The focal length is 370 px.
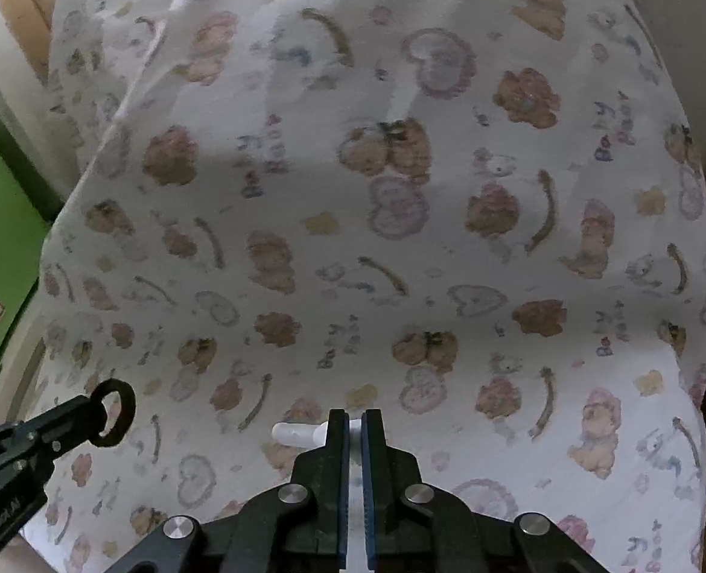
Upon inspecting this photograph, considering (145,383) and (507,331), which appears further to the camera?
(145,383)

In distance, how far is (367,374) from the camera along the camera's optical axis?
21.0cm

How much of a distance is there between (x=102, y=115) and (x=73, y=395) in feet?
0.943

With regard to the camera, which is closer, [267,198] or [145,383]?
[267,198]

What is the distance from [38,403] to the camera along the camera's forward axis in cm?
28.1

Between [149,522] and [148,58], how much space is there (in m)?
0.275

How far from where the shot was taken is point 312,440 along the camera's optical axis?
125mm

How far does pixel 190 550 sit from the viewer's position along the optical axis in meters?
0.053

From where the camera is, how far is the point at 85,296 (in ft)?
0.808

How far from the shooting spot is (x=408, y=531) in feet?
0.216

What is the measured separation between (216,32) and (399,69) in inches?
3.72

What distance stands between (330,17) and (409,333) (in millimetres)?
178

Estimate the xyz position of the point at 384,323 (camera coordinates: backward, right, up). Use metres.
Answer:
(-0.219, 0.018, -0.022)

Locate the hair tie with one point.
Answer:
[115,408]

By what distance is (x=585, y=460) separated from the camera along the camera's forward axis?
0.464 ft

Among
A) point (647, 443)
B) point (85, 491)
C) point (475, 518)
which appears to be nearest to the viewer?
point (475, 518)

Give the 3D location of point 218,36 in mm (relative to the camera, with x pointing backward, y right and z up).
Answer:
(-145, -66, 127)

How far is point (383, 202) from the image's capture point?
0.154 m
